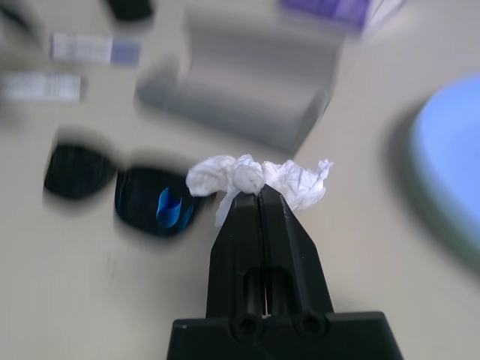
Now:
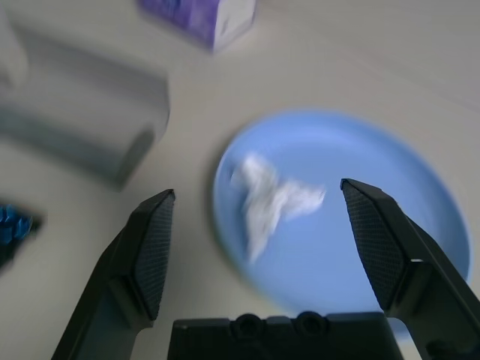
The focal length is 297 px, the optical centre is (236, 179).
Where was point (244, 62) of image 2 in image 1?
[399, 42]
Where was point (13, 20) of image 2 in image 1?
[176, 31]
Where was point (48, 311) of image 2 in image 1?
hidden
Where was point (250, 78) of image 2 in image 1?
[409, 56]
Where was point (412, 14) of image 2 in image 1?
out of view
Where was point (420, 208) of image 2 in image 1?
out of view
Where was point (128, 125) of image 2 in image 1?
[290, 102]
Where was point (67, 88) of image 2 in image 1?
[226, 75]
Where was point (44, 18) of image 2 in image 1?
[200, 26]
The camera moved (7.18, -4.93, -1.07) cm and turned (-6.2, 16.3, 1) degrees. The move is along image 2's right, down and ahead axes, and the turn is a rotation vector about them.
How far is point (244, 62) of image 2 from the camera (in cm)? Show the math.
Match in image 1: (399, 42)
Lens distortion: small
With the camera's turn undone = (399, 42) rotated by (6.2, -16.3, -1) degrees = (305, 16)
Parallax in x = 305 - 244 = 61 px
Pixels from centre = 305 - 236 = 69 px
Depth = (focal length * move right - pixels from centre * move ahead) / parallax = (297 * 7.18 - 69 * (-1.07)) / 61 = (2132.46 - (-73.83)) / 61 = 2206.29 / 61 = 36.2 cm
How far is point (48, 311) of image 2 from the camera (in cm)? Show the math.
Match in image 1: hidden, so can't triangulate
Depth ~ 18.9 cm
